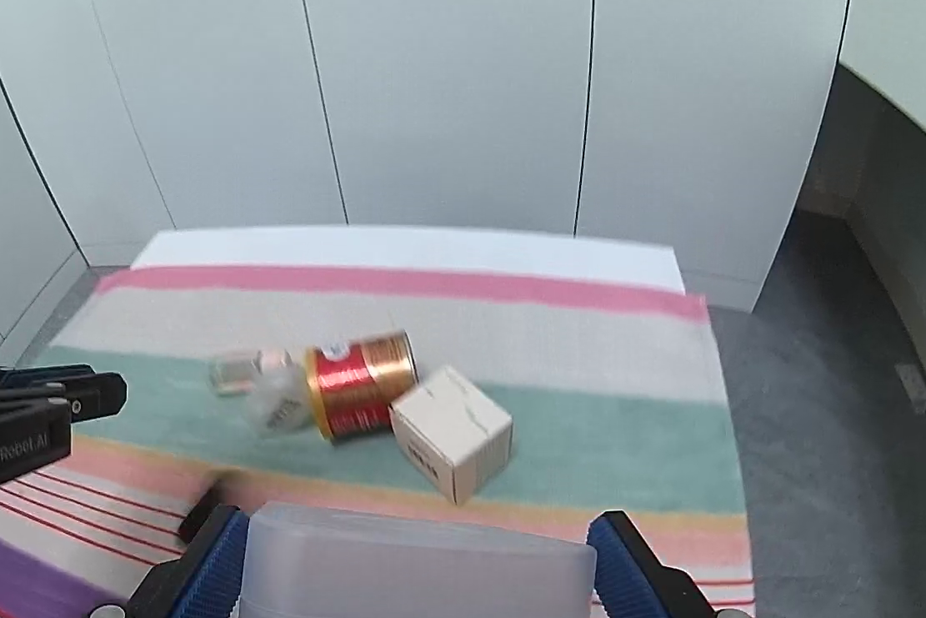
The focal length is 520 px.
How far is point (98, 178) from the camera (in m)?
1.043
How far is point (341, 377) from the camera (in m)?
0.288
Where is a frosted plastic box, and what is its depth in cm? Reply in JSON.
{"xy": [341, 590], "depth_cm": 9.1}
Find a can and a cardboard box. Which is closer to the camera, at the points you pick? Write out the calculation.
Can: at (355, 380), depth ≈ 28.8 cm
Cardboard box: at (452, 429), depth ≈ 26.1 cm
Depths: 26.1 < 28.8
Closer to the camera: cardboard box
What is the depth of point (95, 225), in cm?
117.6
